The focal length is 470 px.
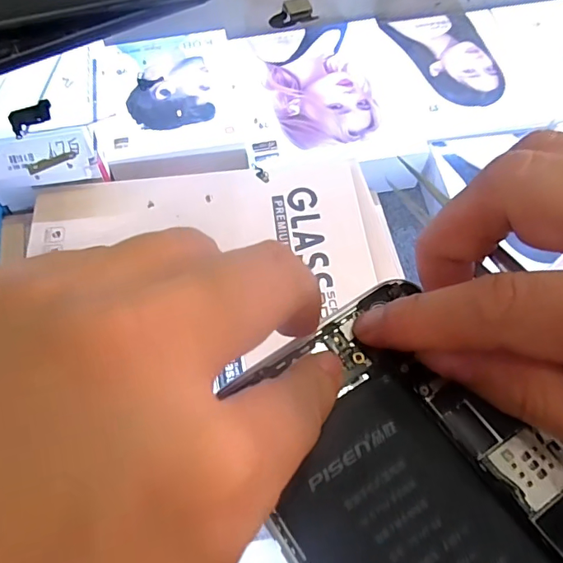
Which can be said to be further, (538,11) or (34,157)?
(538,11)

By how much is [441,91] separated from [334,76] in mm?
114

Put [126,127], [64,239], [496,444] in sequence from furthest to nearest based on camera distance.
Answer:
1. [126,127]
2. [64,239]
3. [496,444]

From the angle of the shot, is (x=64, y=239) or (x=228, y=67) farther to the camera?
(x=228, y=67)

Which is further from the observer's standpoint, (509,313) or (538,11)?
(538,11)

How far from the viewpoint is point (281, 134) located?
0.486 metres

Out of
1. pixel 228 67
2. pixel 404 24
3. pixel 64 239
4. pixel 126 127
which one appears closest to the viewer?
pixel 64 239

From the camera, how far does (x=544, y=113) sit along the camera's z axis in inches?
20.22

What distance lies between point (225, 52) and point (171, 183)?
0.671ft

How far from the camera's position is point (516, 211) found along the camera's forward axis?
11.1 centimetres

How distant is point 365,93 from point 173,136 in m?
0.207

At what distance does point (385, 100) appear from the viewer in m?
0.511

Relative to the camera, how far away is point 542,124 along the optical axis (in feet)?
1.678

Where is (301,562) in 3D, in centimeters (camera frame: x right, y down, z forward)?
(0.5, 6.9, 11.3)

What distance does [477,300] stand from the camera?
113mm

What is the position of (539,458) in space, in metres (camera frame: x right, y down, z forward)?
(0.066, 0.047, 0.127)

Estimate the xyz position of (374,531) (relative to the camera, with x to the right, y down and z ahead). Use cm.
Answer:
(2.3, 6.3, 11.8)

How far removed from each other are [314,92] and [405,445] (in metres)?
0.457

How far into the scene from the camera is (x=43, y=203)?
396 millimetres

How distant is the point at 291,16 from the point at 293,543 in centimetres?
20.8

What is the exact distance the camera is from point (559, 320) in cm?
10.2

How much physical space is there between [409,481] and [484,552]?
23 mm

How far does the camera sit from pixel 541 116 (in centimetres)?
51.3
